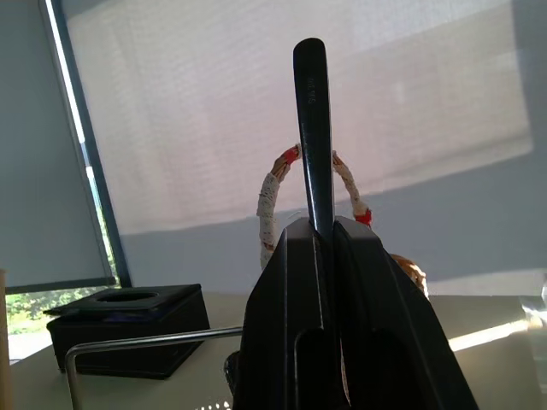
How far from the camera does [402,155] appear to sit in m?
0.694

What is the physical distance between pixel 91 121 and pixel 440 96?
952mm

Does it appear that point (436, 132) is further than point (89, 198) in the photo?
No

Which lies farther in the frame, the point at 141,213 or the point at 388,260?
the point at 141,213

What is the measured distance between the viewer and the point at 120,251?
1059 mm

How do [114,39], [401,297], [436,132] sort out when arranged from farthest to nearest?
[114,39] > [436,132] > [401,297]

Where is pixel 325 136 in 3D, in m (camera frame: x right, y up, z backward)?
(0.016, 0.020, -0.098)

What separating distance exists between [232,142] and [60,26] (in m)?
0.624

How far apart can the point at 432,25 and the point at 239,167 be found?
50.5cm

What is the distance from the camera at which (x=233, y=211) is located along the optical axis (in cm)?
87.4

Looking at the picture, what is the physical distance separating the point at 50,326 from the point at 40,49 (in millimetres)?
837

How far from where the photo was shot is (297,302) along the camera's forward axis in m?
0.064

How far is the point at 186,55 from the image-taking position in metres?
0.840

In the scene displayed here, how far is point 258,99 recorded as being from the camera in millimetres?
789

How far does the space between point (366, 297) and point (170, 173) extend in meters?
0.921

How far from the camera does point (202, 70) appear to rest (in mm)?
830

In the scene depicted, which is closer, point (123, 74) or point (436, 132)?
point (436, 132)

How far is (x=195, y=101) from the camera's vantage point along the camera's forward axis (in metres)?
0.856

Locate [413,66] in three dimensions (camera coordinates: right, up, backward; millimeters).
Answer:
(285, 276, -662)

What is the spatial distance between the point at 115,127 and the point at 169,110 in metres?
0.210

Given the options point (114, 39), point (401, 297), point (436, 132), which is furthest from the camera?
point (114, 39)

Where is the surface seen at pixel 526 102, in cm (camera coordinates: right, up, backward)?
(45.8, 18.4, -59.2)

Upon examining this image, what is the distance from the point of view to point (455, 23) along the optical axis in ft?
2.037
